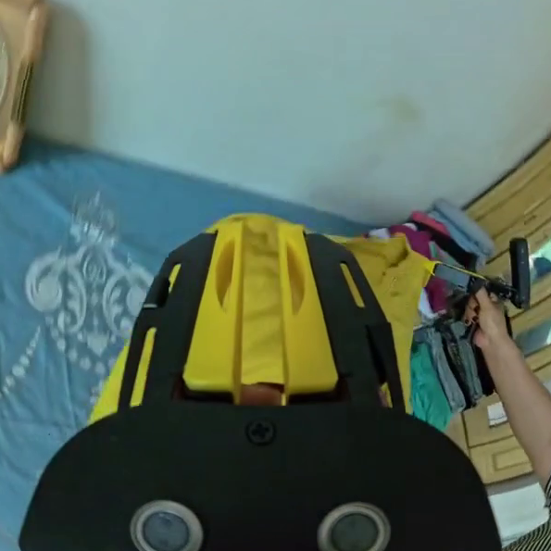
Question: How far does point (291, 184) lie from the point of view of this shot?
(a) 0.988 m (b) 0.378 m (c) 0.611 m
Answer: (a)

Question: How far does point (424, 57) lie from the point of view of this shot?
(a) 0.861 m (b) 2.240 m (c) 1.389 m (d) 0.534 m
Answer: (d)

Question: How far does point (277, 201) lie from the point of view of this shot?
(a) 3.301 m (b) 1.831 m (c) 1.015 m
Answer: (c)

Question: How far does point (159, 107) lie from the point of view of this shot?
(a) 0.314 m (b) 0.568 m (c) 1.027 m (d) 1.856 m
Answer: (b)

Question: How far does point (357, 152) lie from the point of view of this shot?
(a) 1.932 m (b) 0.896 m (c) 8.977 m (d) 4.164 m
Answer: (b)

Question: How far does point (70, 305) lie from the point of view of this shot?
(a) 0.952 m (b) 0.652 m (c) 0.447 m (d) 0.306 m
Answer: (c)

